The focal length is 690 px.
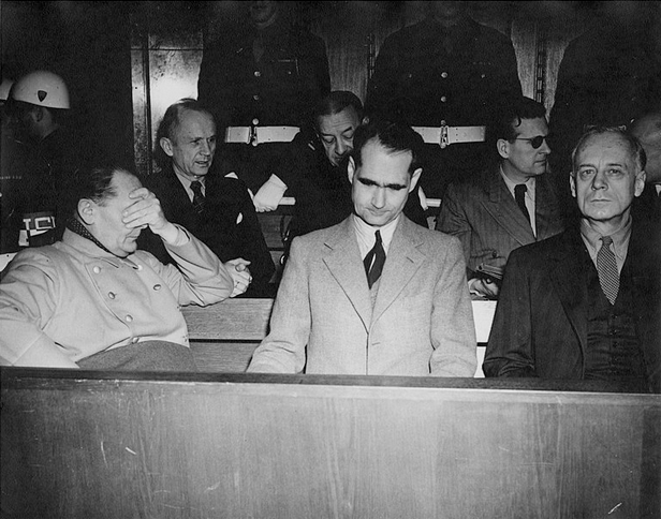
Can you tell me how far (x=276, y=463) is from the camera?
1.26m

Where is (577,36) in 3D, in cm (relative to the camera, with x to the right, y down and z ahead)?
(135, -121, 376)

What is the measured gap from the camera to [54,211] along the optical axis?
287 centimetres

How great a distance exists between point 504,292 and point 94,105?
2.77m

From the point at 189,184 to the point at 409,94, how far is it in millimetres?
1355

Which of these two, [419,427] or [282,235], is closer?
[419,427]

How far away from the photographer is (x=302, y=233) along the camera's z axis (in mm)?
2797

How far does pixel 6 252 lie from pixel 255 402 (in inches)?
73.0

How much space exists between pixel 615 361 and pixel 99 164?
4.83 feet

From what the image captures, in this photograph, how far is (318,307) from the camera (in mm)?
1780

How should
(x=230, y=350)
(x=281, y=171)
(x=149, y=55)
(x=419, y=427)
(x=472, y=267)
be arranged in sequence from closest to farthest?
(x=419, y=427) < (x=230, y=350) < (x=472, y=267) < (x=281, y=171) < (x=149, y=55)

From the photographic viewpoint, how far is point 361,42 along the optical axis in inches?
163

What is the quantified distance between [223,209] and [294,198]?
0.56m

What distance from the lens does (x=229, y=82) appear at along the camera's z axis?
3.75m

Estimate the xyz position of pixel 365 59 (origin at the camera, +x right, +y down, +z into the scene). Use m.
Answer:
(0.21, -1.20, 4.14)

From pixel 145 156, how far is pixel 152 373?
314 centimetres

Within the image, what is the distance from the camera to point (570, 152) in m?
2.99

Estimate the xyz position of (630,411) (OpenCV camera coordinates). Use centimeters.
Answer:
(51, 26, 118)

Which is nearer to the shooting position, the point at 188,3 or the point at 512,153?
the point at 512,153

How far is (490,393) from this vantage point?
1.19m

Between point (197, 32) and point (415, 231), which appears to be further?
point (197, 32)

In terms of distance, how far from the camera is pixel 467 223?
273 cm

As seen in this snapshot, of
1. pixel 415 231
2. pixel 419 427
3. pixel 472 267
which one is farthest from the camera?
pixel 472 267
